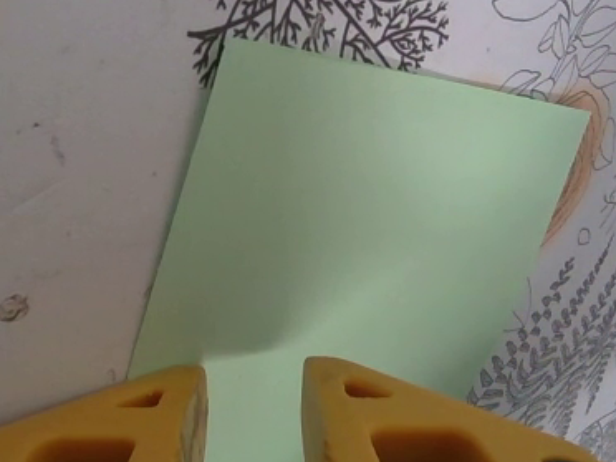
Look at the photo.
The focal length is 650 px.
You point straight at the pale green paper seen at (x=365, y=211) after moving 1.8 cm to the right and 1.9 cm up.
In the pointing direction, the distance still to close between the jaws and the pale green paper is 1.8 cm.
